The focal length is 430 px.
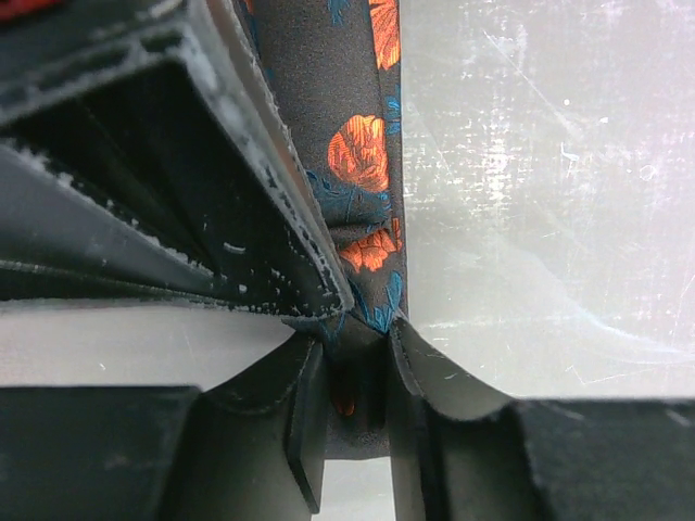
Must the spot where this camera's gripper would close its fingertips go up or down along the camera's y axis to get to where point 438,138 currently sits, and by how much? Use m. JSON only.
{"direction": "up", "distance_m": 0.059}

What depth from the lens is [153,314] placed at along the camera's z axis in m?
0.156

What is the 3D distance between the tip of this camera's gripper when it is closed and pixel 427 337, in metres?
0.030

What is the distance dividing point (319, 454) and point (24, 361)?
132mm

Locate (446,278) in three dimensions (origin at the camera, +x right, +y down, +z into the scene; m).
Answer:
(0.033, 0.006, 0.151)

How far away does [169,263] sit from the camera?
3.05 inches

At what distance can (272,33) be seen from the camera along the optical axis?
4.73 inches

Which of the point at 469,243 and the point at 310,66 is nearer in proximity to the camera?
the point at 310,66

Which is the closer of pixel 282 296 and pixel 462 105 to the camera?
pixel 282 296

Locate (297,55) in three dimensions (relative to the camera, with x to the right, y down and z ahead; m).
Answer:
(-0.016, -0.059, 0.121)

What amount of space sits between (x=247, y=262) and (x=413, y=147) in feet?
0.254

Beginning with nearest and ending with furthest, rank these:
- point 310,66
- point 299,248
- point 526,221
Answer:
point 299,248 < point 310,66 < point 526,221

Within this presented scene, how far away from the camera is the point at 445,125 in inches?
5.35

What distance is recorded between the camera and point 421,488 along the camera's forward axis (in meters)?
0.063

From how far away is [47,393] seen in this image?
0.034 m

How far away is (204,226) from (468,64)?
10.0 centimetres

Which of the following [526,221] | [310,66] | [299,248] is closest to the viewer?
[299,248]

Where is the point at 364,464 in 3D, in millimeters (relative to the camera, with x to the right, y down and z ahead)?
(5, 84, 176)

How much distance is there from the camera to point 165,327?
6.22 inches

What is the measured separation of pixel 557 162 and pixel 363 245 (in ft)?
0.232

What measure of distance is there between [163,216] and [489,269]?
4.47 inches

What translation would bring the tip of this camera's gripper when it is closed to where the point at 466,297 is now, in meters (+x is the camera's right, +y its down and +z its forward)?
(0.040, -0.006, 0.004)

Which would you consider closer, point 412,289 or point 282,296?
point 282,296

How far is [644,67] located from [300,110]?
0.107m

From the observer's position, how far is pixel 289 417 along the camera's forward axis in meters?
0.067

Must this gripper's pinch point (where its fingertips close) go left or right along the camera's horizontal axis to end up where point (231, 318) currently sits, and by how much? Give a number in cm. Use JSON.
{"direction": "left", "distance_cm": 4.6}

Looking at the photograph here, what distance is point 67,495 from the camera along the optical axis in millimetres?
29
